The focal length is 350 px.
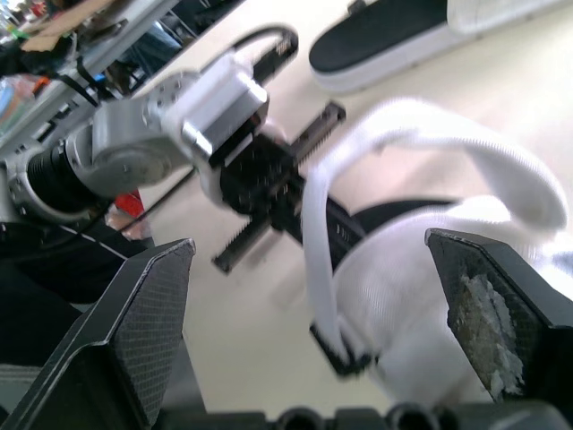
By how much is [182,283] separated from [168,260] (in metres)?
0.012

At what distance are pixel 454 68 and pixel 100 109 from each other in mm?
259

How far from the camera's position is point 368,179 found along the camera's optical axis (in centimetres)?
25.3

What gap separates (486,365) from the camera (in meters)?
0.074

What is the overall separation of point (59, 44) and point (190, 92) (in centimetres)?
105.6

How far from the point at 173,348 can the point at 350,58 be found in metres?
0.282

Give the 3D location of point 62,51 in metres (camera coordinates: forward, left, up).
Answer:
(0.952, 0.619, 0.451)

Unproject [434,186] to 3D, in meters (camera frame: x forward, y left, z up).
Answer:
(0.225, -0.095, 0.019)

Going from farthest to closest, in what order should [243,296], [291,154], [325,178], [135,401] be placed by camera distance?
[243,296], [291,154], [325,178], [135,401]

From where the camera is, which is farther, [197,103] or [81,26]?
[81,26]

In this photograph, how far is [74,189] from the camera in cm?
25.7

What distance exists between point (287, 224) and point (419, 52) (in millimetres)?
186

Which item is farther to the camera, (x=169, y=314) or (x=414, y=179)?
(x=414, y=179)

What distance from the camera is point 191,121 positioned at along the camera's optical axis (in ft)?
0.528

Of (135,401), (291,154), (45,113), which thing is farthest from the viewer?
(45,113)

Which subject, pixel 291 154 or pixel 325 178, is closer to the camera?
pixel 325 178

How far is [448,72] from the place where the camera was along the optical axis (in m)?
0.269

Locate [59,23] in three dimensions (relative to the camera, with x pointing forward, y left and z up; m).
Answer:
(0.964, 0.634, 0.534)

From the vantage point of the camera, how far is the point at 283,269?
251 mm

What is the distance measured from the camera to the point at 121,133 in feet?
0.723

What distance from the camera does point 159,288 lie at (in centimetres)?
7.8

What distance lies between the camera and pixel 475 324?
78 millimetres
